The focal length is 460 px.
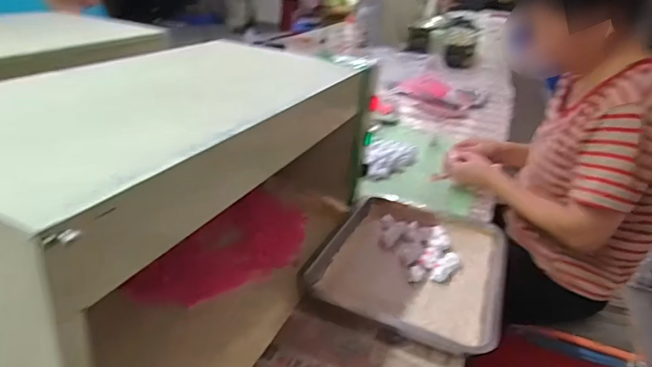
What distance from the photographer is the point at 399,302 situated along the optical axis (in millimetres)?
654

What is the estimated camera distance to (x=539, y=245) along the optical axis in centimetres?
94.1

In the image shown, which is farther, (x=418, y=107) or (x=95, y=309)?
(x=418, y=107)

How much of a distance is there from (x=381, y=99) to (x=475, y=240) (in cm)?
92.9

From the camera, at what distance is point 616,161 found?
29.74 inches

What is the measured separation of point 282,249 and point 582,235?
532 millimetres

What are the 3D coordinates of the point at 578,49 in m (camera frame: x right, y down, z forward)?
(0.455, -0.242, 0.841)

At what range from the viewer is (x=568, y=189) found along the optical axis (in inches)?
33.49

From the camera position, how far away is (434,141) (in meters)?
1.244

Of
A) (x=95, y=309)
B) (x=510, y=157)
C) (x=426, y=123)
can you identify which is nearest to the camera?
(x=95, y=309)

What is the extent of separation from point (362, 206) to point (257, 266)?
237 millimetres

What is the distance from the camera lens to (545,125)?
98.2 cm

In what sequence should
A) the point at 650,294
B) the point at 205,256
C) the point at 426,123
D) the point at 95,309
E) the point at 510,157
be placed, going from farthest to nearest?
the point at 650,294
the point at 426,123
the point at 510,157
the point at 205,256
the point at 95,309

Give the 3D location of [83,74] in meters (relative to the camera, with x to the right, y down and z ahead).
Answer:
(-0.276, -0.124, 0.506)

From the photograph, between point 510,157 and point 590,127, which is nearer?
point 590,127

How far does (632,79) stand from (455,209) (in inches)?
14.70

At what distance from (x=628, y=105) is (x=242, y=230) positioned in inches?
25.02

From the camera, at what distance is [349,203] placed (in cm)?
85.7

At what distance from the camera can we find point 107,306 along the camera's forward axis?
531 millimetres

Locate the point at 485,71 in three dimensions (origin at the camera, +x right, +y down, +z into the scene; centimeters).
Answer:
(76.3, -54.0, 222.1)

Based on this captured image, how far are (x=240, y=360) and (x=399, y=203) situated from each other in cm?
46.6

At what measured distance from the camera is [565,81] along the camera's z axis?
0.973 m

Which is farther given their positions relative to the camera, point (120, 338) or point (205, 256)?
point (205, 256)
